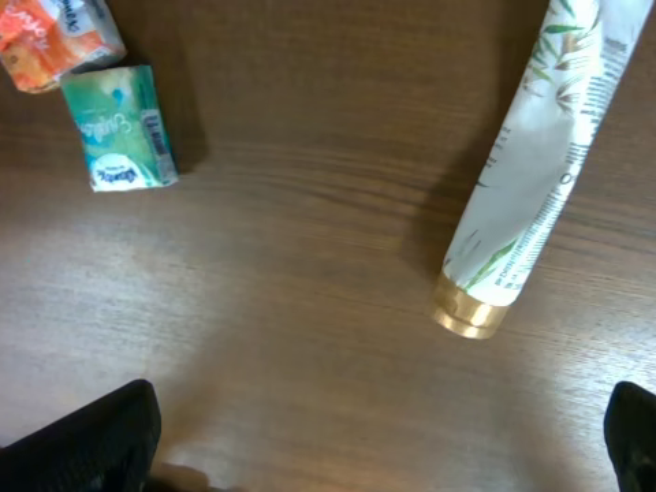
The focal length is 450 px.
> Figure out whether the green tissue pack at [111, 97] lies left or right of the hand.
left
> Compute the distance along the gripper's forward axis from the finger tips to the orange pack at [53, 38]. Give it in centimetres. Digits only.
22.1
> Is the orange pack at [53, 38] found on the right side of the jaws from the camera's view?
No
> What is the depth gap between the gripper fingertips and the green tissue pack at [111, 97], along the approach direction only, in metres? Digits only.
0.206
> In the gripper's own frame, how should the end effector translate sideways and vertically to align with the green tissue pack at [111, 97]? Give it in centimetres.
16.2 to the left; 4.2 up
